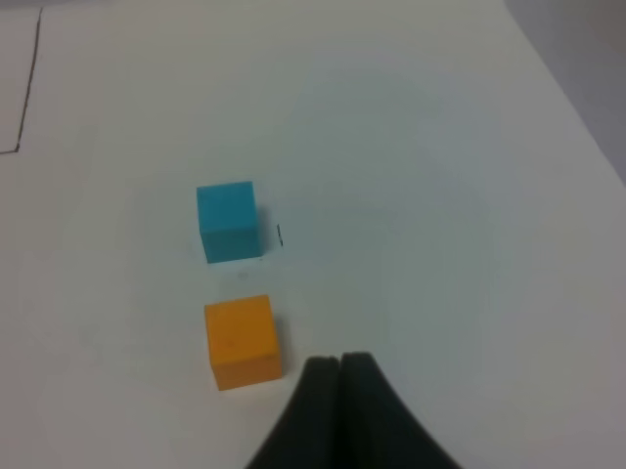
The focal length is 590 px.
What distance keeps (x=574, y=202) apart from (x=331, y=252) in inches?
7.74

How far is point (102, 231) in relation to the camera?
448mm

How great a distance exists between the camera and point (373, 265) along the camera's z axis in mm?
430

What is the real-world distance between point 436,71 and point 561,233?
0.672ft

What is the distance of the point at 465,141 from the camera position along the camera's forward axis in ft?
1.663

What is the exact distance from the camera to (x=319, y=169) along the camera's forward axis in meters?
0.488

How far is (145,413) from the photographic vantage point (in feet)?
1.193

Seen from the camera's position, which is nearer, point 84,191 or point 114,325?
point 114,325

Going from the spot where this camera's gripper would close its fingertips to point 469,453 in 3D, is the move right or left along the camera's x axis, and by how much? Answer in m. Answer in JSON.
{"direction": "right", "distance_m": 0.089}

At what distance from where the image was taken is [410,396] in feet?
1.216

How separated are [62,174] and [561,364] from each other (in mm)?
400

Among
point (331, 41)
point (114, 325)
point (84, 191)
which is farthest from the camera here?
point (331, 41)

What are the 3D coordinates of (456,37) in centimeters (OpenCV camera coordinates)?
(14.5, -20.1, 59.5)

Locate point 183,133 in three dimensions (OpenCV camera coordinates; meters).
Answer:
(-0.111, -0.091, 0.512)

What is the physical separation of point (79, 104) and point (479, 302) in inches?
15.15

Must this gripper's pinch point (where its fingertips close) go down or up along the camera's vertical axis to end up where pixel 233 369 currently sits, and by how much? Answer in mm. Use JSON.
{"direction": "down", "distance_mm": 48}

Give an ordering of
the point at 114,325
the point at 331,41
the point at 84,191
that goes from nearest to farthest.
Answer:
the point at 114,325
the point at 84,191
the point at 331,41

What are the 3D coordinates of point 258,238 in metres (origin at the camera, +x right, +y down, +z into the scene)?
(-0.037, 0.000, 0.415)

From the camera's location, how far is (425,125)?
51.9 cm

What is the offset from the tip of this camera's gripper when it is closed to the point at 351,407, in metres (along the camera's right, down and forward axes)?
(0.002, -0.003, -0.022)

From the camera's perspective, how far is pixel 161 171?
19.07 inches

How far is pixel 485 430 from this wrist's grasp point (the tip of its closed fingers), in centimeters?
27.1

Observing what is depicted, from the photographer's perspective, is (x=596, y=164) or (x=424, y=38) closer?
(x=596, y=164)

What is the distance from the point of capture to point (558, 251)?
1.433ft

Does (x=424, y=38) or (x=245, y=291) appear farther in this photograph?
(x=424, y=38)

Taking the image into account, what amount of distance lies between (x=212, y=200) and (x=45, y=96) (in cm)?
23.8

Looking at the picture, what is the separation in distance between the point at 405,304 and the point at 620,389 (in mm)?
142
